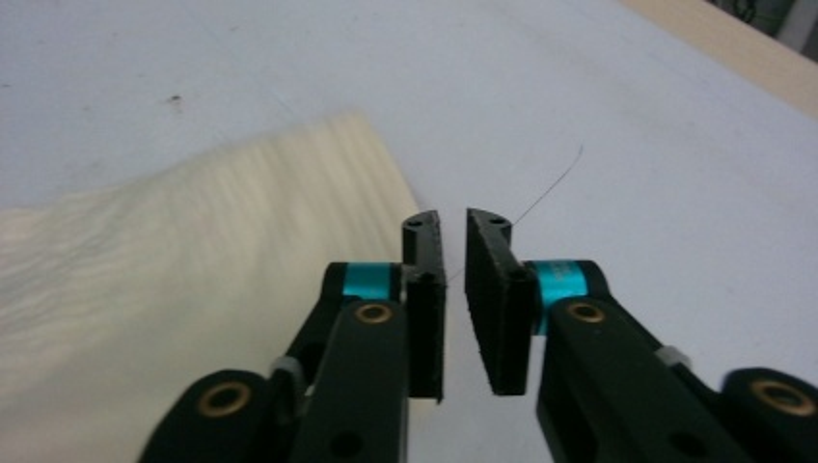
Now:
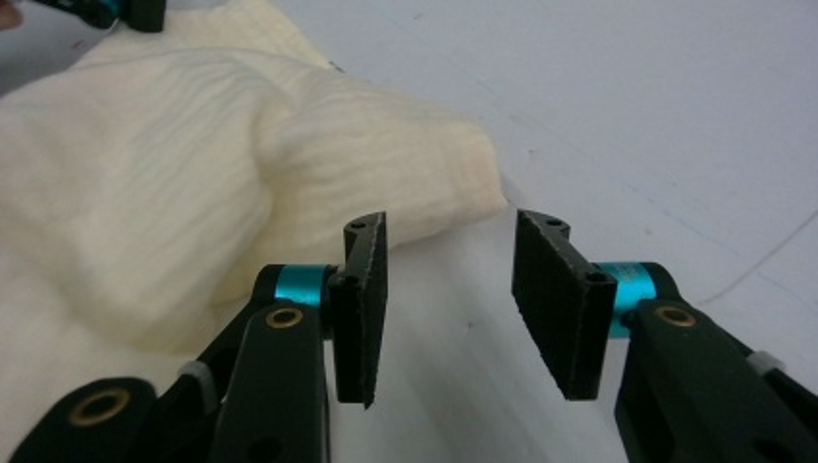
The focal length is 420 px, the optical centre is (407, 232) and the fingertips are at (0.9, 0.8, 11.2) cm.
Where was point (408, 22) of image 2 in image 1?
[224, 34]
